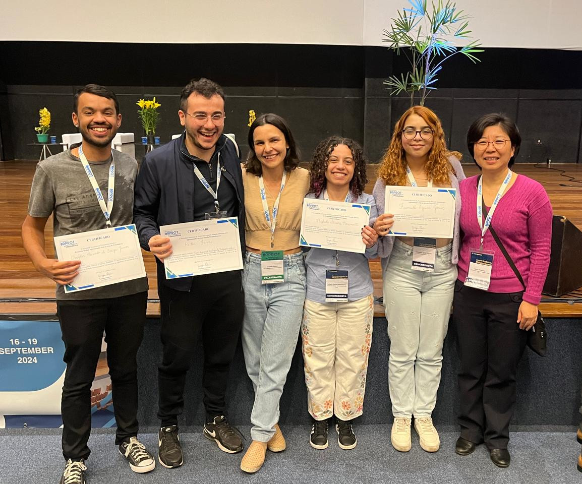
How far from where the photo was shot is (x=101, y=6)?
756 centimetres

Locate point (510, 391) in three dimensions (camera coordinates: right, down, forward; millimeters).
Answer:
(950, 648, 2070)

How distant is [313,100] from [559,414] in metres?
8.28

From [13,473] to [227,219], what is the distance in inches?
57.7

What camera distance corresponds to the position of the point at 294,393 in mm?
2404

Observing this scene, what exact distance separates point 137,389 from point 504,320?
5.51 ft

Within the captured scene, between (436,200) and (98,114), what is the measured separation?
133 centimetres

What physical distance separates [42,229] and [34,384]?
0.98 meters

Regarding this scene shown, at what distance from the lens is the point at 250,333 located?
83.7 inches

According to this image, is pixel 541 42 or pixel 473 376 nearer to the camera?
pixel 473 376

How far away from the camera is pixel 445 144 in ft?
6.48

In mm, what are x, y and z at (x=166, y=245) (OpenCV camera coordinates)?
(-463, 12, 1772)

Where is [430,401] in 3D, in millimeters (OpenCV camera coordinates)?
(650, 742, 2227)

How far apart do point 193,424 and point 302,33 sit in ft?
22.1

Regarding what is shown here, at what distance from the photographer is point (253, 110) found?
9.70 metres

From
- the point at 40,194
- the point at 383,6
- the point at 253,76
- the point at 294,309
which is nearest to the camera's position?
the point at 40,194

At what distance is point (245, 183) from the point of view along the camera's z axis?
1.99 m

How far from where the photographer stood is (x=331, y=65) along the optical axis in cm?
953

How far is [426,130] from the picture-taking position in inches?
75.7

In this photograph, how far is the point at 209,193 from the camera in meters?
1.87

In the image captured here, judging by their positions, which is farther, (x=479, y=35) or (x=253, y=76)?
(x=253, y=76)

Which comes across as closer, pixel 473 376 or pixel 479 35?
pixel 473 376

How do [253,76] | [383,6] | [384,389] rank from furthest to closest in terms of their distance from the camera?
[253,76], [383,6], [384,389]
